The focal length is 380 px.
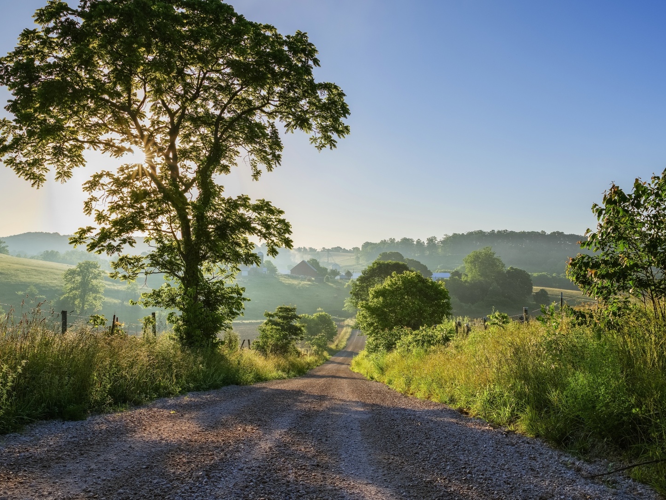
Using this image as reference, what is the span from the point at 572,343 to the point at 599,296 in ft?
3.17

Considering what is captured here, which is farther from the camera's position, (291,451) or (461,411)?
(461,411)

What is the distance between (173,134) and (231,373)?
32.0ft

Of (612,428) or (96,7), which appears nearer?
(612,428)

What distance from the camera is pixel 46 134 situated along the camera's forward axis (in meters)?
13.4

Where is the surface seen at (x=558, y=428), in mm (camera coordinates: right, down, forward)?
(3043, 2403, 4954)

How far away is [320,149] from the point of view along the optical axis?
18.0 m

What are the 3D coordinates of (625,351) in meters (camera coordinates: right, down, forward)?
(4.05, 1.40, 5.02)

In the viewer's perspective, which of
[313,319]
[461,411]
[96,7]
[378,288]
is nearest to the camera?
[461,411]

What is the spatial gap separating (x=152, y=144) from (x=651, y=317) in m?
17.0

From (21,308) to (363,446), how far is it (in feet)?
22.2

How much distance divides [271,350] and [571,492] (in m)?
29.2

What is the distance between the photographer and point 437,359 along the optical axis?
11.3 meters

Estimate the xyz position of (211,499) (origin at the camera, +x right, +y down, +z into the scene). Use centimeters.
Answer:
(-102, 213, 337)

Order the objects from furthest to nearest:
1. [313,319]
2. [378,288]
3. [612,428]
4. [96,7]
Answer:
[313,319] > [378,288] > [96,7] > [612,428]

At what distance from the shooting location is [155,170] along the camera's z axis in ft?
53.1

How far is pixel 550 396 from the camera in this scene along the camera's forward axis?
5.47m

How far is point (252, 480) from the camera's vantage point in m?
3.81

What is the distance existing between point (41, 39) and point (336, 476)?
54.5ft

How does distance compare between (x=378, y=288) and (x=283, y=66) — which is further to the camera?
(x=378, y=288)

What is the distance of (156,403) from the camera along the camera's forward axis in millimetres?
8414

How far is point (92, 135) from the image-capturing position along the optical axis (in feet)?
52.2

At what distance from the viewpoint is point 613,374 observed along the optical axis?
474 cm
